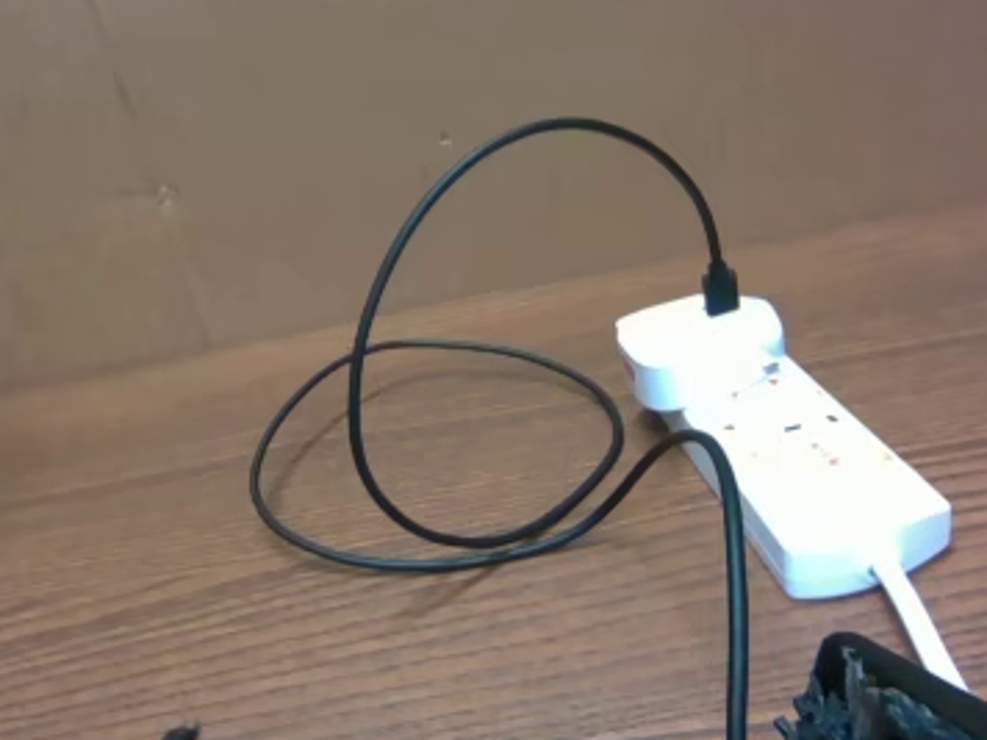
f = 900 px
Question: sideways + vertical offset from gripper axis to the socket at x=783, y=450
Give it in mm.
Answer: 161 mm to the right; 114 mm down

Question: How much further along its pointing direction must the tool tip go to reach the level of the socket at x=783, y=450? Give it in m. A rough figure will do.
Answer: Approx. 0.23 m

